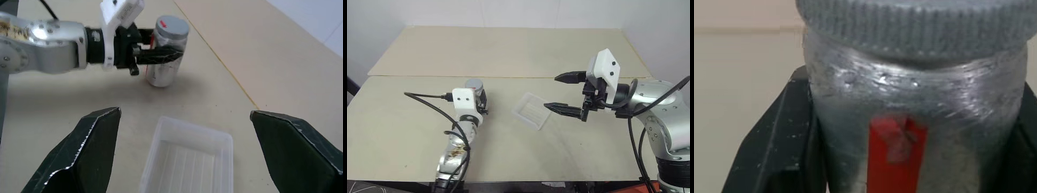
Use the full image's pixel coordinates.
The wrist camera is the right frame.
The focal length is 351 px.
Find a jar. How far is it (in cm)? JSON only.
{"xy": [923, 135], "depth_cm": 5.8}
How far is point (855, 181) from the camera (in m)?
0.068
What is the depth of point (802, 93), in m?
0.074
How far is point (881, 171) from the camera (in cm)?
6.1
